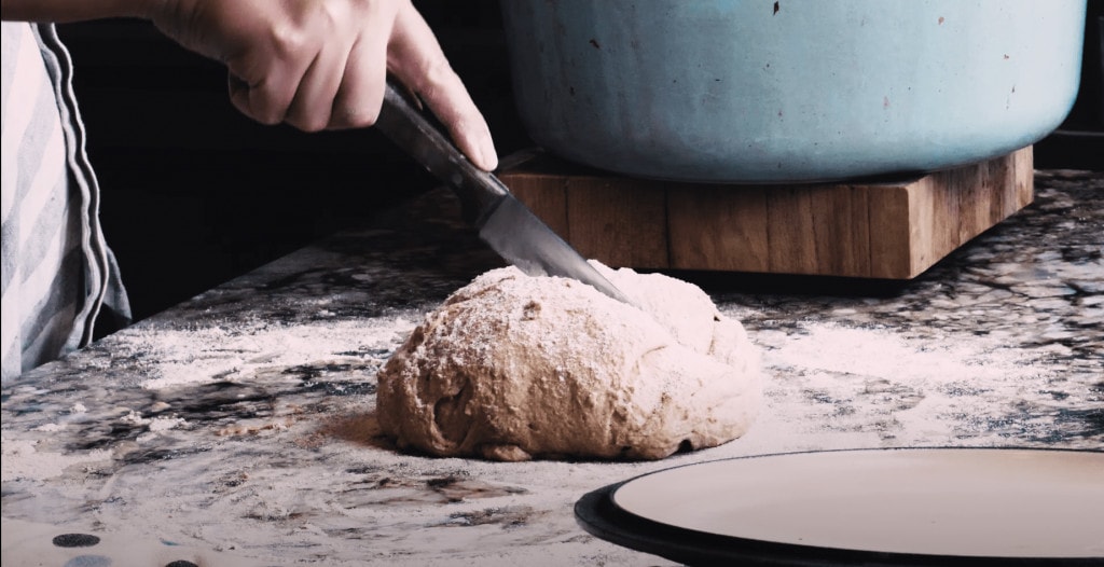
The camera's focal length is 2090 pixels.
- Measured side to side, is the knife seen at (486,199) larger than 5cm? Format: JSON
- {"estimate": false}
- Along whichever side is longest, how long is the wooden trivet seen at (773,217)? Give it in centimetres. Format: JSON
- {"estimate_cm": 32.5}
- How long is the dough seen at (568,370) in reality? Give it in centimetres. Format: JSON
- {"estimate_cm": 18.1}
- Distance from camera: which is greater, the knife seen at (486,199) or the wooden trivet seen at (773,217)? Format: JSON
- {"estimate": "wooden trivet"}
